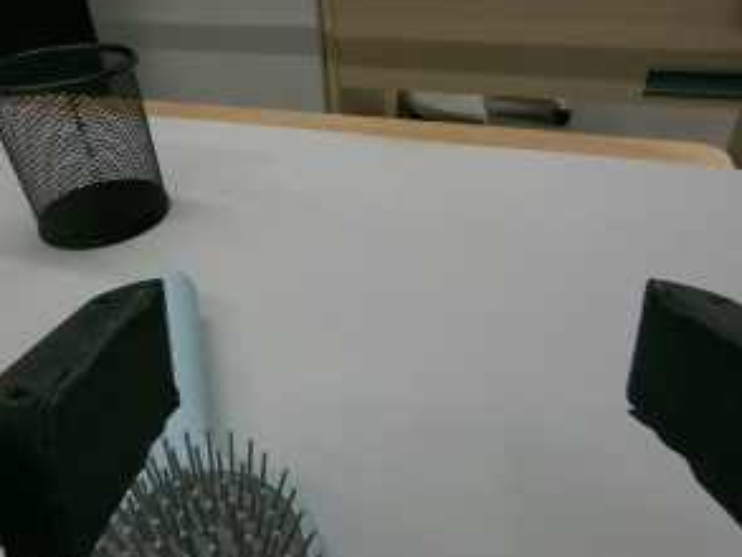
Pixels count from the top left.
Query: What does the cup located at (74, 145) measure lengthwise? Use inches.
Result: 4.9 in
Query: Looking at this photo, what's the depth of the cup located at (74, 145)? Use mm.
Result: 297 mm
